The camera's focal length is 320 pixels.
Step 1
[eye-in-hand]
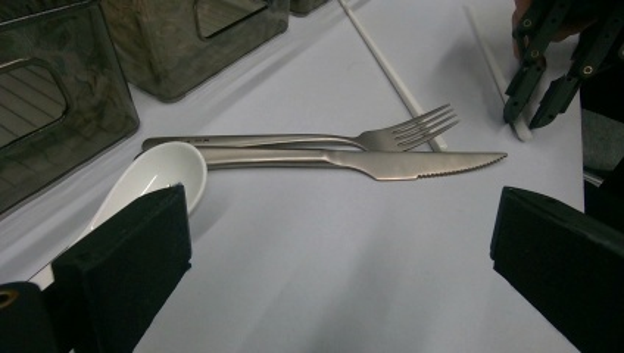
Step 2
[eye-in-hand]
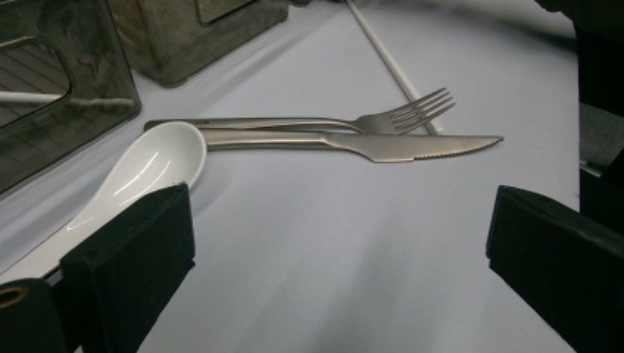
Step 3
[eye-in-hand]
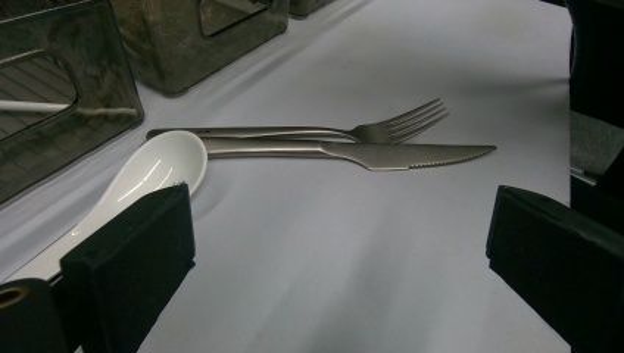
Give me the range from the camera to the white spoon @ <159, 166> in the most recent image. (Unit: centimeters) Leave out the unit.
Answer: 17.6
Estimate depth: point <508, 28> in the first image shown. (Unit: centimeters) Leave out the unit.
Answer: 36.2
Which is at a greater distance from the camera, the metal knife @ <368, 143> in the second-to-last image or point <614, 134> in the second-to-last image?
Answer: point <614, 134> in the second-to-last image
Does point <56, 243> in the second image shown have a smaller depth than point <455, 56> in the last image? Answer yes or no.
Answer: Yes.
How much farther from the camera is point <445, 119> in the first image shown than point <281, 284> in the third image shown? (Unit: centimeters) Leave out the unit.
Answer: 9.1
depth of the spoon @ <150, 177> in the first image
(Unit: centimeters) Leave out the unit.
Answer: 16.5
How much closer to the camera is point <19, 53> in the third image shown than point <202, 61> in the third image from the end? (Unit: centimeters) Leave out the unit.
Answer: 8.4
